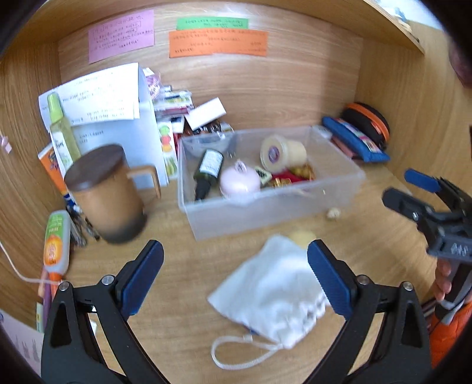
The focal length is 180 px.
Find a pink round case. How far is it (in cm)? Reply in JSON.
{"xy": [240, 179], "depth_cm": 25.9}
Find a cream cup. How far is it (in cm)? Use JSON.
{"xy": [283, 151], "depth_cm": 28.1}
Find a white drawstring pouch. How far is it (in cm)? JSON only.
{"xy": [274, 295], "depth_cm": 12.8}
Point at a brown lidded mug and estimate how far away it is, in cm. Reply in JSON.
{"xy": [103, 192], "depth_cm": 15.8}
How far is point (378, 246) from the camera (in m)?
0.211
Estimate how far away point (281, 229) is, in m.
0.245
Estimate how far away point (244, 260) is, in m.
0.210
